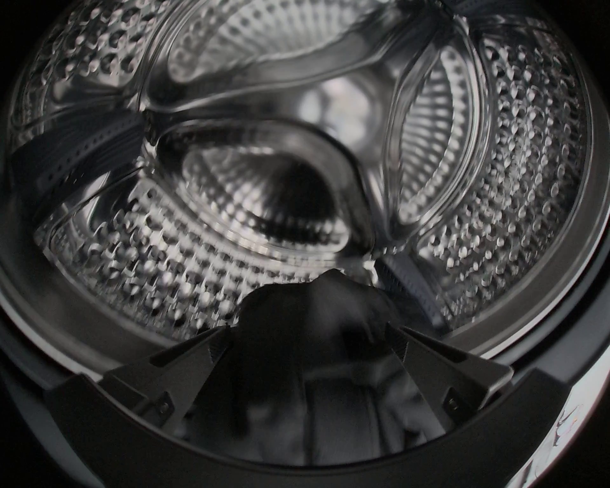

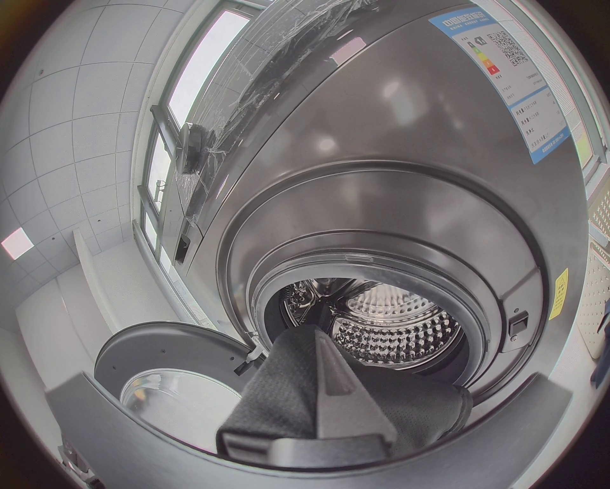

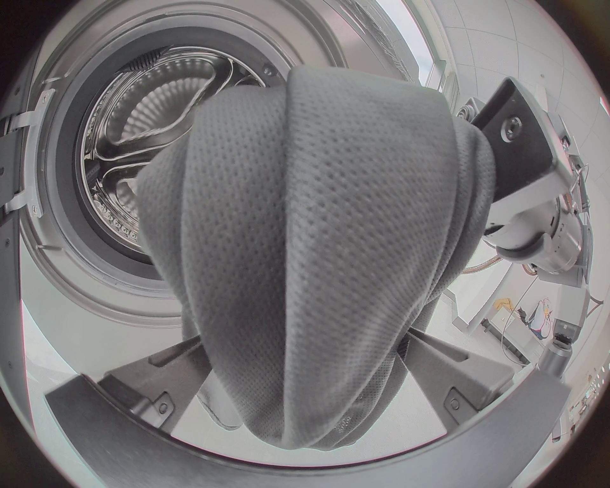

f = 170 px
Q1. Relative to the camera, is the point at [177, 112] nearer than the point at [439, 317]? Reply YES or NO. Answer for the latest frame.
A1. YES.

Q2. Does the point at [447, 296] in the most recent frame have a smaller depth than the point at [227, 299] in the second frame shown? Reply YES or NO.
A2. NO.

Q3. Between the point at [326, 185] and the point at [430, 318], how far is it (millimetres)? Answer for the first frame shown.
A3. 213

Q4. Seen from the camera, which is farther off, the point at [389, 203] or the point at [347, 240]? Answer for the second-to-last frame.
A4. point at [347, 240]

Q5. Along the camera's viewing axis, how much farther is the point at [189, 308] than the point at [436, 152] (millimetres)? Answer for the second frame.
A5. 2319

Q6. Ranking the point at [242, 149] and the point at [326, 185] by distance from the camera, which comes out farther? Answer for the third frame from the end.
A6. point at [326, 185]

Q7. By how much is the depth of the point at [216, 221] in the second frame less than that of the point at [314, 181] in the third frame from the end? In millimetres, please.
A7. 30

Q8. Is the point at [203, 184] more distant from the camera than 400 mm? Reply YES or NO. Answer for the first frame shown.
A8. NO.

